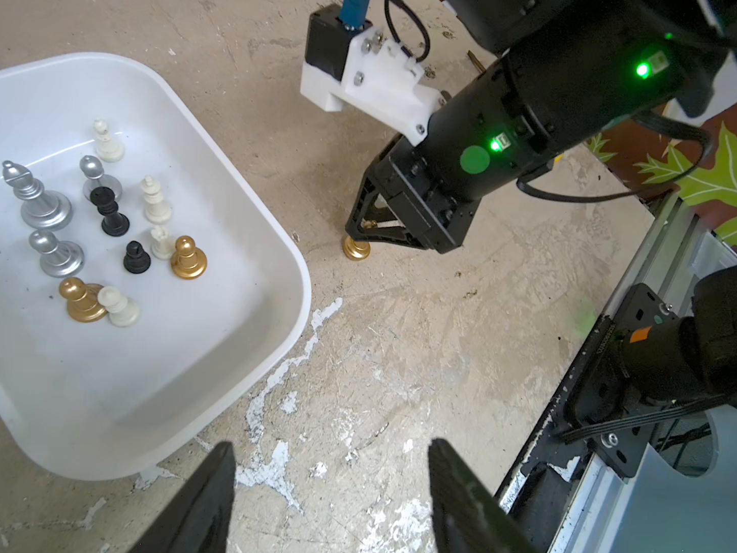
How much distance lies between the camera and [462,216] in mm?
214

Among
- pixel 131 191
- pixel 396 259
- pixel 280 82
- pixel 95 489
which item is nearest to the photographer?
pixel 95 489

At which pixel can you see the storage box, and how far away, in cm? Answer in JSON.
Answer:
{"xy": [147, 384], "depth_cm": 21.8}

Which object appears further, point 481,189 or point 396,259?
point 396,259

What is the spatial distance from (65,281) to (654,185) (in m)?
0.716

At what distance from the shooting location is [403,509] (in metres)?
0.254

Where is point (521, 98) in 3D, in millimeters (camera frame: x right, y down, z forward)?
(70, -78, 164)

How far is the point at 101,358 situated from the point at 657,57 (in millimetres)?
321

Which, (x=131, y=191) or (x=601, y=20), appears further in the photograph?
(x=131, y=191)

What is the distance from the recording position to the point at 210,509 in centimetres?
7.4

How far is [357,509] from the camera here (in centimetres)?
24.3

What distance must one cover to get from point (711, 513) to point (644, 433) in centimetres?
8.5

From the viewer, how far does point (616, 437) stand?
0.330 m

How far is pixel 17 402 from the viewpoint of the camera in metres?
0.146

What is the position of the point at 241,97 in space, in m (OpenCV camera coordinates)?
(-0.130, -0.170, 0.331)

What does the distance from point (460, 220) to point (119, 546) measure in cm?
26.8

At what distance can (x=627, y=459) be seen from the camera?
0.329 meters

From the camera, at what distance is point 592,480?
31.6 centimetres
